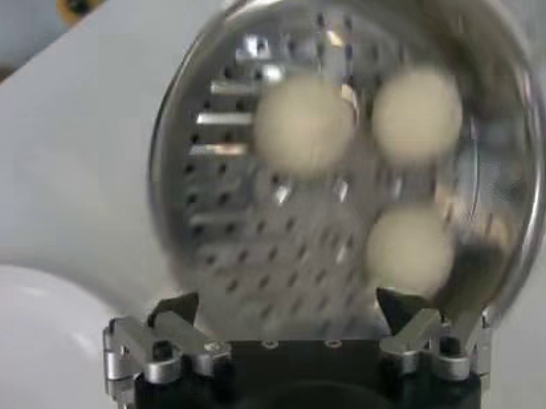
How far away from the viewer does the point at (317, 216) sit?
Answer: 35.8 centimeters
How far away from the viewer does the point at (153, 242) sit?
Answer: 46.4 centimeters
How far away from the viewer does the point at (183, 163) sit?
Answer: 32.3 centimeters
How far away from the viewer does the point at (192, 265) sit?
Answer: 33.3 centimeters
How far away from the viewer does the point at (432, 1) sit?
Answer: 32.3 centimeters
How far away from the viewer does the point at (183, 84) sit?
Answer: 30.7 centimeters
